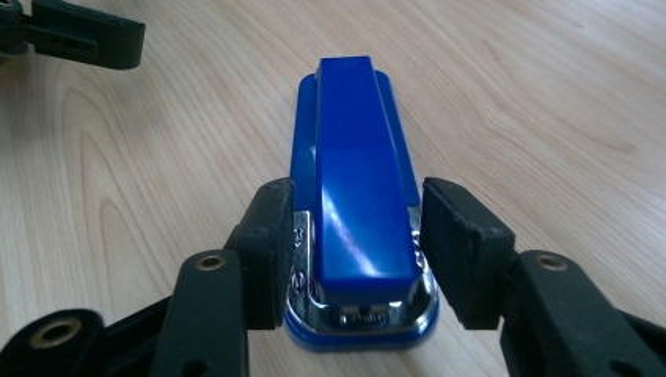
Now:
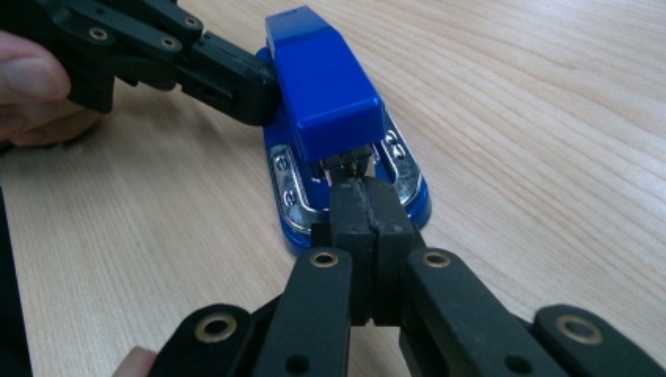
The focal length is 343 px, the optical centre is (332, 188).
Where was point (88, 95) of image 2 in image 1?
out of view
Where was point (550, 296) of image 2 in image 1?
out of view
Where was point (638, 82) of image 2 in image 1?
out of view
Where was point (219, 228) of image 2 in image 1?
out of view
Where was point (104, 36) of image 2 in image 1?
out of view
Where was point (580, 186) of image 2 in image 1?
out of view
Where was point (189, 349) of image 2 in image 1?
on the gripper
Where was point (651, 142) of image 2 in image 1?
out of view
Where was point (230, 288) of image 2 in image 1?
out of view
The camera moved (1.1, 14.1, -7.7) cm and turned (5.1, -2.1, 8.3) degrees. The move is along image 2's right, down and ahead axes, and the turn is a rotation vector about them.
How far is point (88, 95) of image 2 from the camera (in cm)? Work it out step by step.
Same point in image 1: out of view, so can't triangulate
Estimated depth ≈ 14.0 cm
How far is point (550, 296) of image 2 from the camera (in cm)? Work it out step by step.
Same point in image 1: out of view, so can't triangulate
Estimated depth ≈ 10.8 cm
